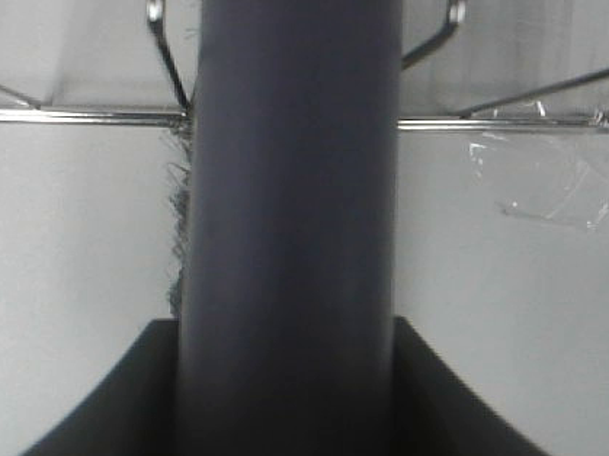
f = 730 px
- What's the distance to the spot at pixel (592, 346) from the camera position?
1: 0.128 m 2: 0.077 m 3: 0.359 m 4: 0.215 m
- 4
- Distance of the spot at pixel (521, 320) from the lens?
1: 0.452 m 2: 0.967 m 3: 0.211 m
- 3
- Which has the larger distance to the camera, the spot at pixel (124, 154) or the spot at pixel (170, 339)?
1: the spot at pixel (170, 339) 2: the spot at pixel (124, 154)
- 2
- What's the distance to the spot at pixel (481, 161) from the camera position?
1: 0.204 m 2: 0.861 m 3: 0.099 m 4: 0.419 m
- 1
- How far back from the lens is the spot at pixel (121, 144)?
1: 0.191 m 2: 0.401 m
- 1
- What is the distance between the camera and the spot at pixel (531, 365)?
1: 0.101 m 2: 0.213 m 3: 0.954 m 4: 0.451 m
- 2
